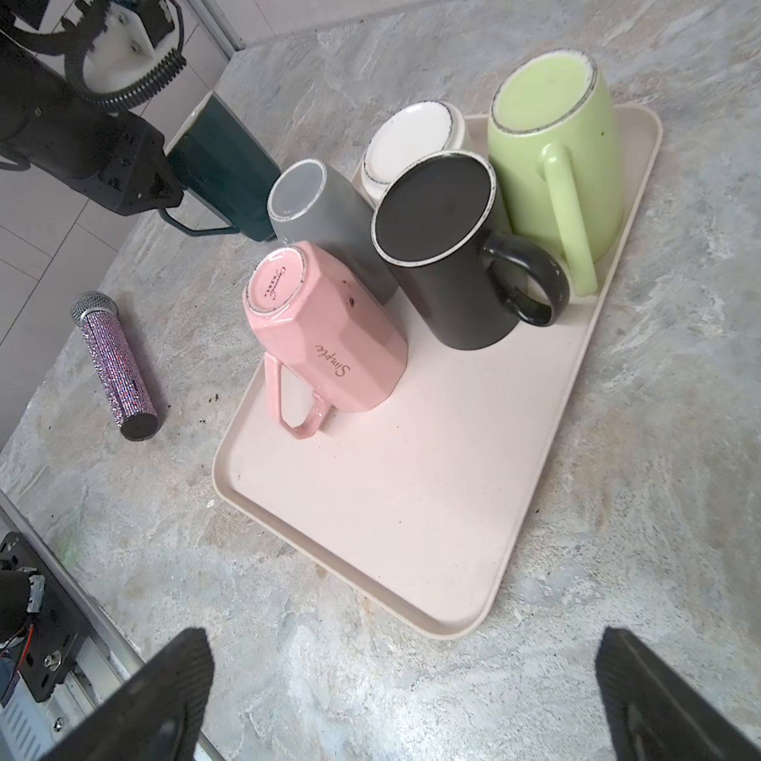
**Question:** If the white mug at (424, 128) were shoved straight toward the teal mug at (226, 170), which way would it slide in the camera's view, left or right?
**Answer:** left

**Question:** For the slowest grab of the teal mug at (226, 170), should the gripper parked at the right or left edge of the picture be used?
**Answer:** right

**Question:** The green mug at (555, 133) never gets reached by a sideways scan starting at the image centre if the scan goes which way, right or left?
**Answer:** left

**Question:** Suppose a calibration error shifted a marker from the white mug at (424, 128) to the green mug at (555, 133). In which direction is the shift, right or left?
**Answer:** right

